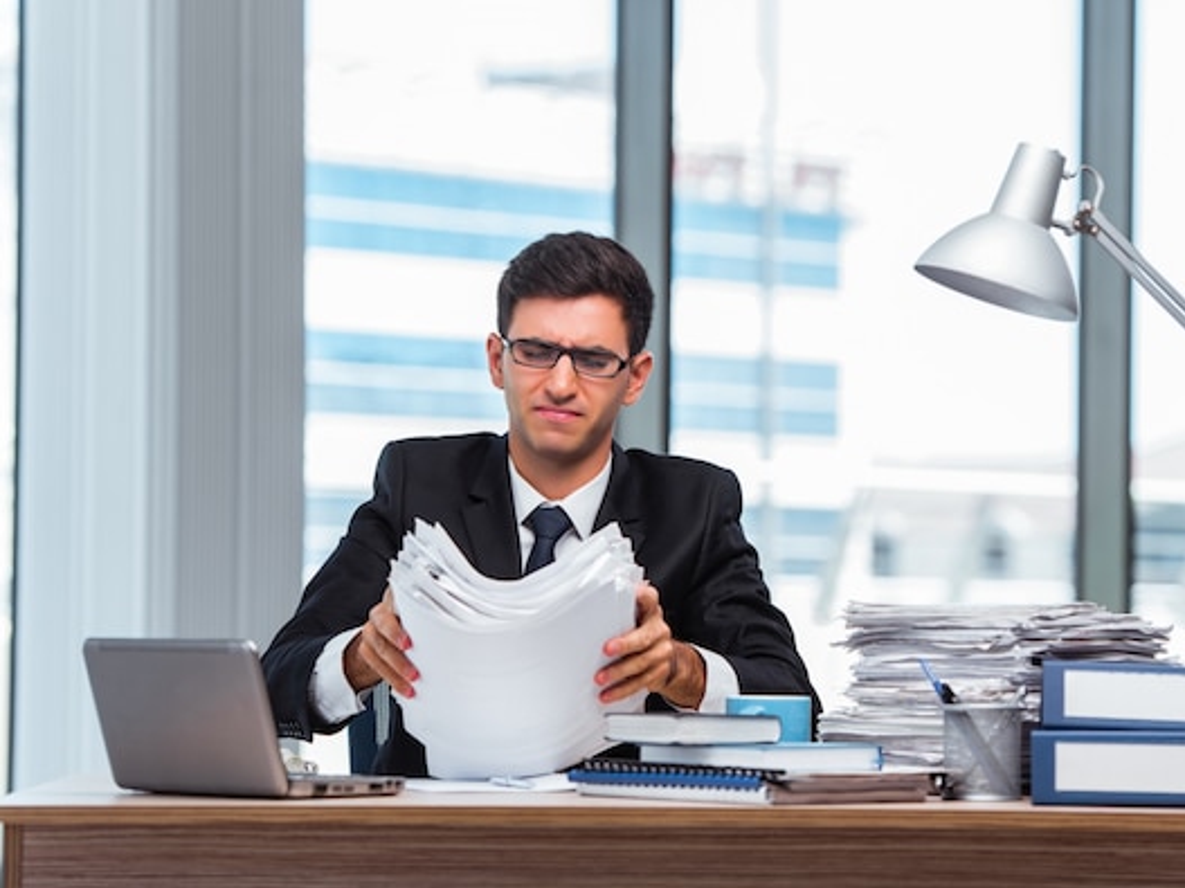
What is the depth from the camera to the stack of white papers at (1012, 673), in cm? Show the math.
Edge pixels: (833, 642), (1168, 642)
Real size parallel to the image plane ~ 35.5 cm
Size in the image = 1168 - 833 = 335 px
Focal length ~ 3370 px
Distance from the camera = focal length * real size / size in the image = 3370 * 35.5 / 335 = 357.1 cm
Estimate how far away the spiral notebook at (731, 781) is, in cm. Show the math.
Edge pixels: (568, 778), (934, 790)
Real size parallel to the image plane ~ 36.1 cm
Size in the image = sqrt((934 - 568)**2 + (790 - 778)**2) = 366 px
Distance from the camera = focal length * real size / size in the image = 3370 * 36.1 / 366 = 332.4 cm
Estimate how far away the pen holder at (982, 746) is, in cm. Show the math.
Edge pixels: (981, 703), (981, 801)
Real size parallel to the image plane ~ 9.9 cm
Size in the image = 801 - 703 = 98 px
Distance from the camera = focal length * real size / size in the image = 3370 * 9.9 / 98 = 340.4 cm
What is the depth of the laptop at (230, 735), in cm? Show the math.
Edge pixels: (112, 777), (398, 779)
Real size parallel to the image plane ~ 27.9 cm
Size in the image = sqrt((398 - 112)**2 + (779 - 777)**2) = 286 px
Distance from the camera = focal length * real size / size in the image = 3370 * 27.9 / 286 = 328.8 cm
